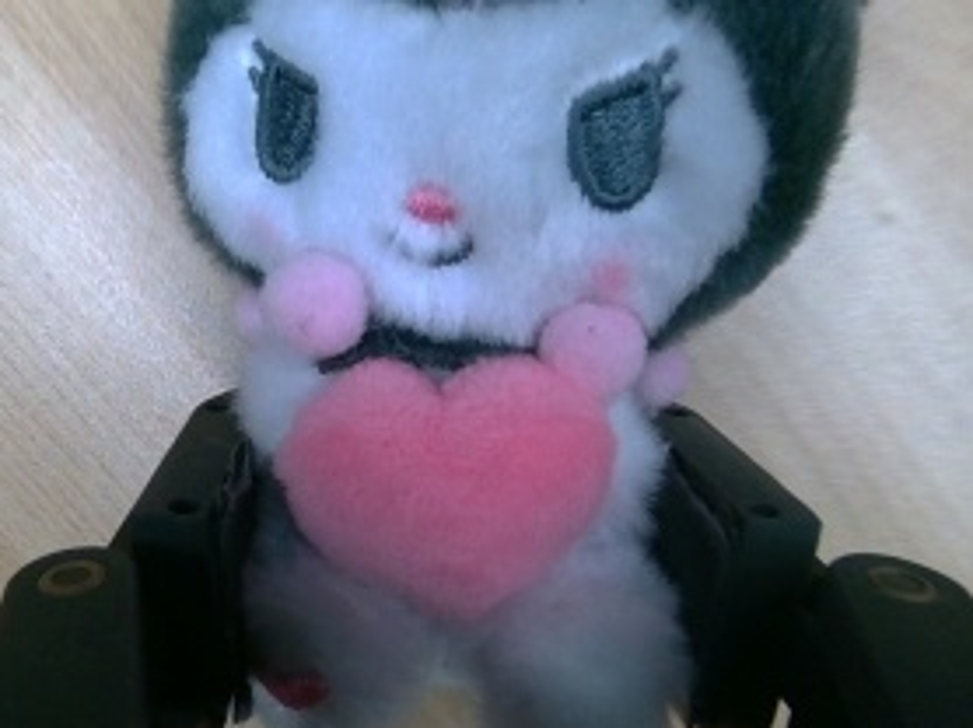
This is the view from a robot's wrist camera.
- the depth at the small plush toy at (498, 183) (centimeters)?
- approximately 6.1cm
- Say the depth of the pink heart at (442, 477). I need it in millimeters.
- approximately 60mm
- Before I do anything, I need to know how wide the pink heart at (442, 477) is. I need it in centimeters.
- approximately 2.4cm
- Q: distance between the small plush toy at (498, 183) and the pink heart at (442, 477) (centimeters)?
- approximately 2.4cm
